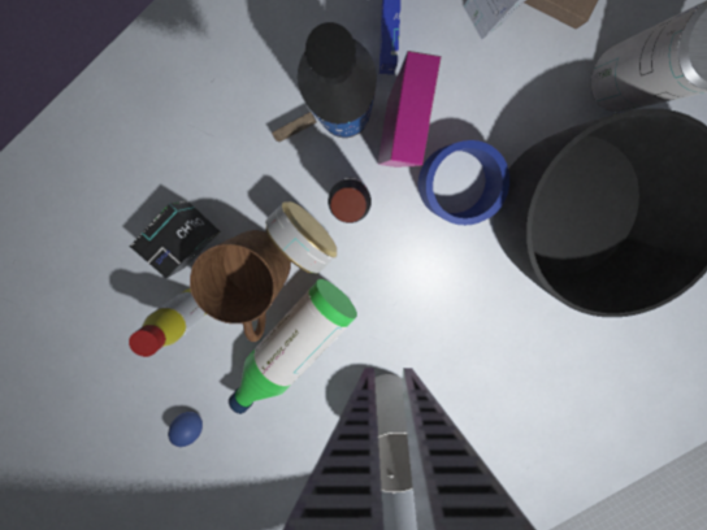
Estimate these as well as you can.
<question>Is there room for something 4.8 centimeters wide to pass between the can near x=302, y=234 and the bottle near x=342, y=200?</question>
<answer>no</answer>
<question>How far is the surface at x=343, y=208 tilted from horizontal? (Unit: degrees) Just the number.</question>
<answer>0</answer>
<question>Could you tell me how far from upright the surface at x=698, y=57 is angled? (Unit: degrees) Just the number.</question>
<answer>90</answer>
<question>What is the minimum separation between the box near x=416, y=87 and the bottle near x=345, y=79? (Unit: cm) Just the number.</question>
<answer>1.7</answer>
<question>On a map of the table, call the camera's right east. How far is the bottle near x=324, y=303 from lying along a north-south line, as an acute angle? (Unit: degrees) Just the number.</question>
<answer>39</answer>
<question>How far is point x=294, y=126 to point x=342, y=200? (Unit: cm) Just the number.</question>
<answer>13.9</answer>
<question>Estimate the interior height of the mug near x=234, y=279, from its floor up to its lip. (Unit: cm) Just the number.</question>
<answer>8.1</answer>
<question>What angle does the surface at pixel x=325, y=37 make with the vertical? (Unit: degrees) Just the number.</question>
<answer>90</answer>
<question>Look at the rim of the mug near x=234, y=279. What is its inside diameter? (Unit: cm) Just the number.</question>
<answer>8.6</answer>
